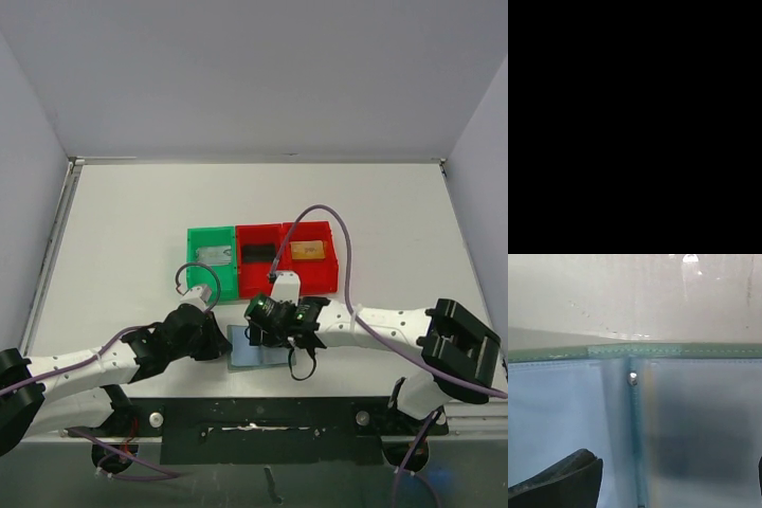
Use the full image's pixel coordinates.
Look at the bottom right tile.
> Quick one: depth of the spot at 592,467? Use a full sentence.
The spot at 592,467 has a depth from the camera of 0.140m.
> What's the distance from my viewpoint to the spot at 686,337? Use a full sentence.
The depth of the spot at 686,337 is 0.169m.
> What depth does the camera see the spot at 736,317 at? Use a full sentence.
The spot at 736,317 appears at a camera distance of 0.161m.
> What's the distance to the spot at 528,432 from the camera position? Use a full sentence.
The spot at 528,432 lies at roughly 0.173m from the camera.
